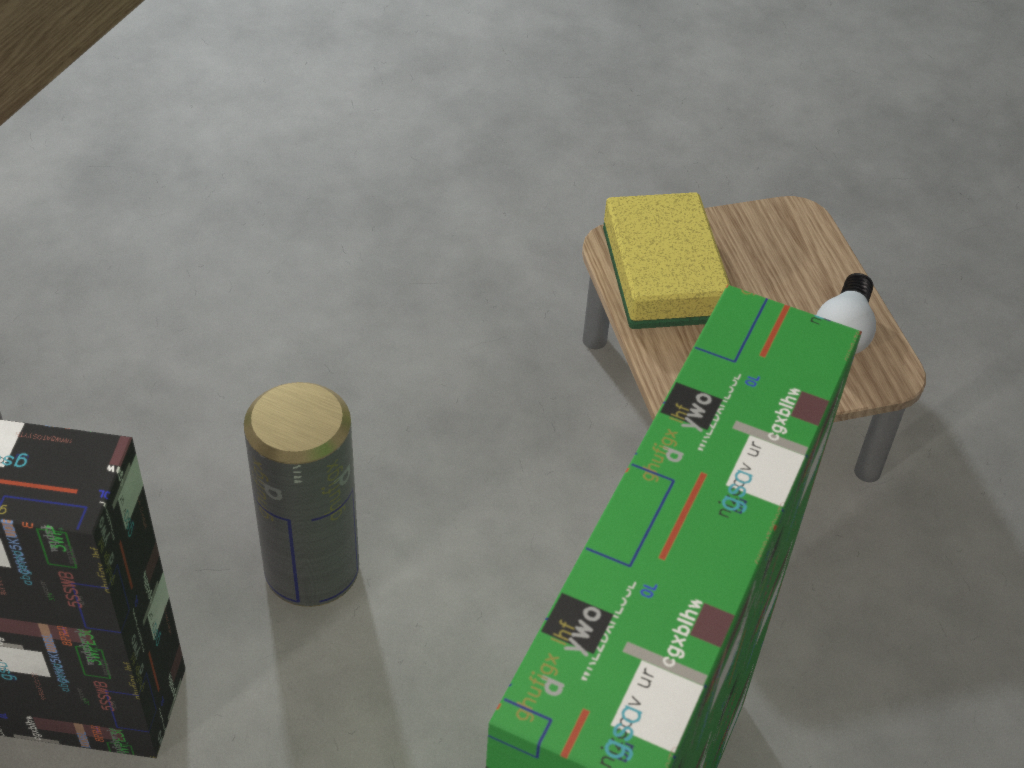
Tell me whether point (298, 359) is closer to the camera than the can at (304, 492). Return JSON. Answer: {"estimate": false}
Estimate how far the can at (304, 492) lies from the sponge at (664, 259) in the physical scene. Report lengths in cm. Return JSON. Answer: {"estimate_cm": 25.7}
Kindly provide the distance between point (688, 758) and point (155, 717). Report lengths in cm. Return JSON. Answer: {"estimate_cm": 33.3}
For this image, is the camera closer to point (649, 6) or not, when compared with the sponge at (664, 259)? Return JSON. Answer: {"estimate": false}
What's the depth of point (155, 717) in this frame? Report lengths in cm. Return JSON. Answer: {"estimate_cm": 73.7}
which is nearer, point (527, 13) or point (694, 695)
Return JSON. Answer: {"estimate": "point (694, 695)"}
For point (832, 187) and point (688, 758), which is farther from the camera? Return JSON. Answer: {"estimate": "point (832, 187)"}
